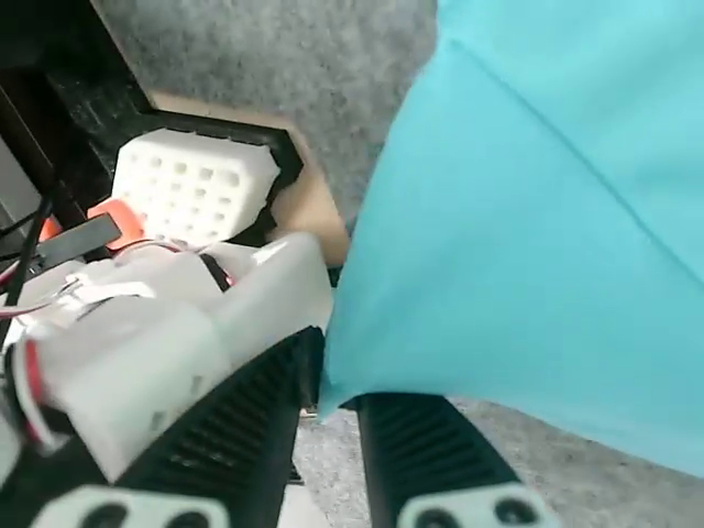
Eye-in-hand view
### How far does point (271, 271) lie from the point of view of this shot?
roughly 15.2 cm

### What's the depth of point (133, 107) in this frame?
roughly 18.6 cm

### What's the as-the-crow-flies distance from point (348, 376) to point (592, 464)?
roughly 9.9 cm

